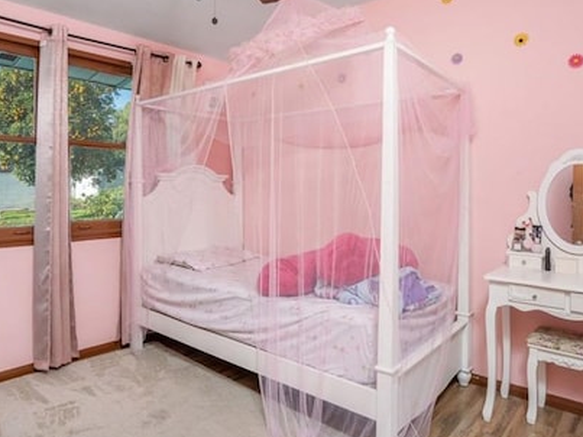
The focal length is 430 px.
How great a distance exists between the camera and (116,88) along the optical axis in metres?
3.65

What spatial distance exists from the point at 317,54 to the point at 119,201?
2.34m

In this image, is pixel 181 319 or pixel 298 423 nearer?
pixel 298 423

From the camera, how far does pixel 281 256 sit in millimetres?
2210

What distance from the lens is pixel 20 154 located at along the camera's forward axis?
3.18 meters

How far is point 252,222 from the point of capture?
8.01 ft

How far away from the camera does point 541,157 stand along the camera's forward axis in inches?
102

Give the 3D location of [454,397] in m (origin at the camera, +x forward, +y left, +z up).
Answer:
(2.77, -1.03, -1.11)

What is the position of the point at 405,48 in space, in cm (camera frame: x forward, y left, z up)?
(197, -54, 81)

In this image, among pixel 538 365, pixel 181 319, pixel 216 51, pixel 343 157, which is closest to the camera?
pixel 343 157

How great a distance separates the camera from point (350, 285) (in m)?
2.23

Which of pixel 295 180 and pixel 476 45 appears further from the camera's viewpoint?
pixel 476 45

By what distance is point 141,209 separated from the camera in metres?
3.41

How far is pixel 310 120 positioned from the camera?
85.5 inches

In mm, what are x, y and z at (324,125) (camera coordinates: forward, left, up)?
(2152, -170, 480)

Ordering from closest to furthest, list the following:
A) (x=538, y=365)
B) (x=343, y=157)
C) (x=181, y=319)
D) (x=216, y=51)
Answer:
(x=343, y=157) < (x=538, y=365) < (x=181, y=319) < (x=216, y=51)

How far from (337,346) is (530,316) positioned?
1357mm

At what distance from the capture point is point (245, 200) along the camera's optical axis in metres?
2.57

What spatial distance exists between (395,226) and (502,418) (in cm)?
142

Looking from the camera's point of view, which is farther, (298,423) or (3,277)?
(3,277)

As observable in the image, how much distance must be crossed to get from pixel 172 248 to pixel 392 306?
2.04m

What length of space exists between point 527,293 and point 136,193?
2772mm

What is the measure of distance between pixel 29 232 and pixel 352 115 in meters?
2.50
